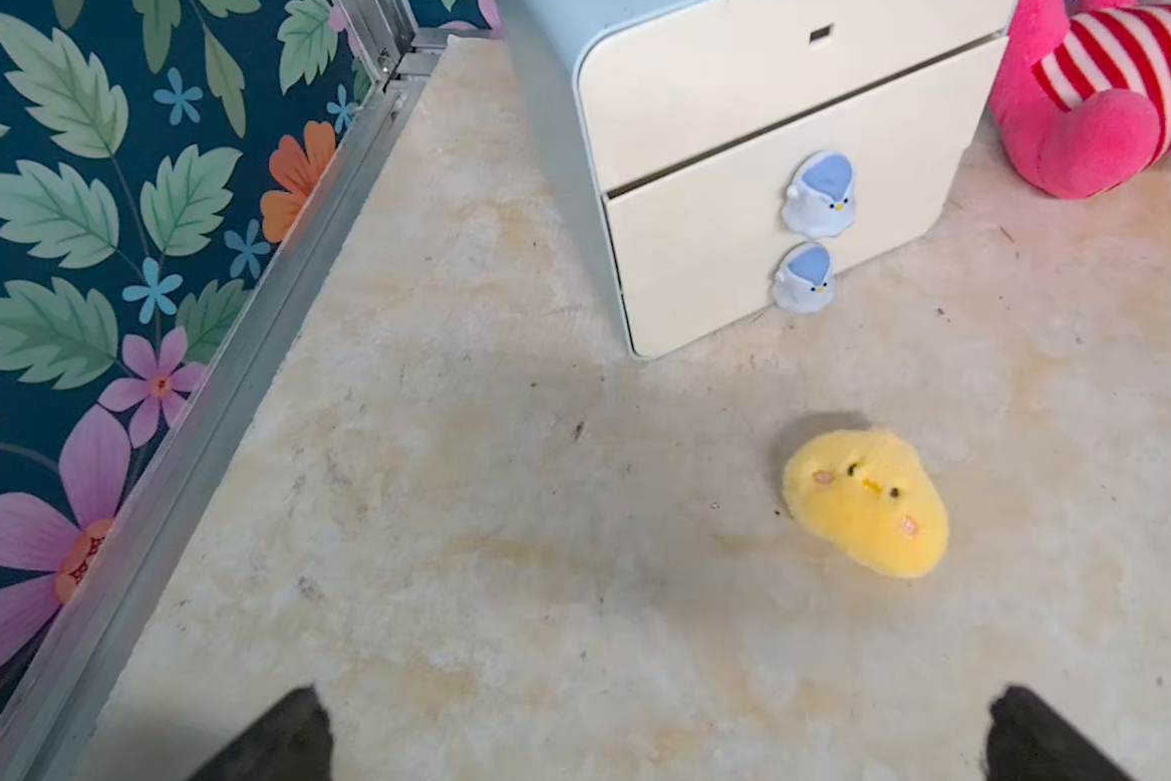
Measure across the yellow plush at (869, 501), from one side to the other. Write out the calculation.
Real span ≈ 4.6 cm
Edges: (841, 548), (906, 442)
Span in pixels = √((906 − 841)² + (548 − 442)²) = 124 px
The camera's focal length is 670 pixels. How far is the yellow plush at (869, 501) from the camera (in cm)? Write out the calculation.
Depth = focal length × real span / span in pixels = 670 × 4.6 / 124 = 24.9 cm
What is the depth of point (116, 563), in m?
0.327
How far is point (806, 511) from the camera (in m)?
0.272
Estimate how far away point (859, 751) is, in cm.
23.9
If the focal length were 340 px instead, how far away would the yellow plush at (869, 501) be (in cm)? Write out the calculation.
Depth = focal length × real span / span in pixels = 340 × 4.6 / 124 = 12.6 cm
